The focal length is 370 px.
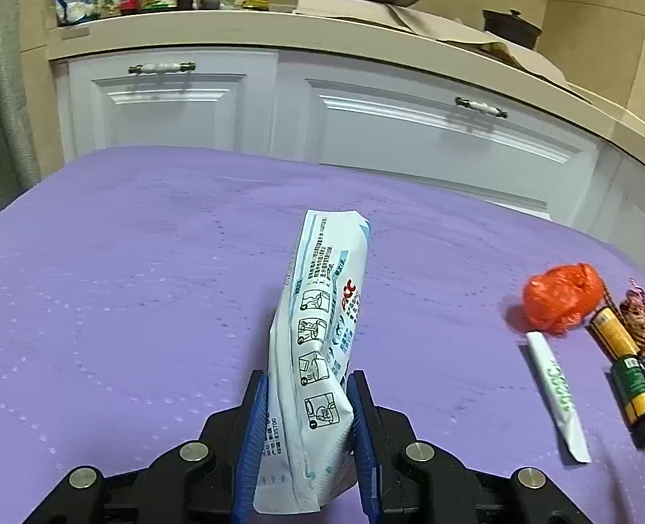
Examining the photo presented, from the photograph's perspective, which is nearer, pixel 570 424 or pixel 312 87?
pixel 570 424

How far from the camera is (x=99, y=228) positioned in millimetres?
263

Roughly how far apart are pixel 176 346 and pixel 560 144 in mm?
893

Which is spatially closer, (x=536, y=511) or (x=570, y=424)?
(x=536, y=511)

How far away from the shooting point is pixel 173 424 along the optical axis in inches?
5.87

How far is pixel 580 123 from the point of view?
66.4cm

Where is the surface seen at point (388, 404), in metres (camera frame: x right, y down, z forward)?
(0.034, 0.073, 0.178)

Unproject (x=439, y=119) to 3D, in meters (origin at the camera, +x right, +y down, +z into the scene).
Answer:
(0.231, -0.285, 0.672)

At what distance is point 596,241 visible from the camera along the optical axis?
0.407 meters

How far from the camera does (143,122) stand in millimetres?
592

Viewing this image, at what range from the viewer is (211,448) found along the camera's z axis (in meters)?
0.074

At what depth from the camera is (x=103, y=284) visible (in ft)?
0.700

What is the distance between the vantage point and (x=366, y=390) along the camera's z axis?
0.352ft

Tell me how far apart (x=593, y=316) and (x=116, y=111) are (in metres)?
0.758

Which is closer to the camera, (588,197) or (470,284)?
(470,284)

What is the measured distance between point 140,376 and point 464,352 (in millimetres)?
189

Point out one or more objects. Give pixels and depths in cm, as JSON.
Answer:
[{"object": "white-and-blue printed packet", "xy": [322, 336], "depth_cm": 12.0}]

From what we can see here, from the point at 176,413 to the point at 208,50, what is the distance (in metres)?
0.588
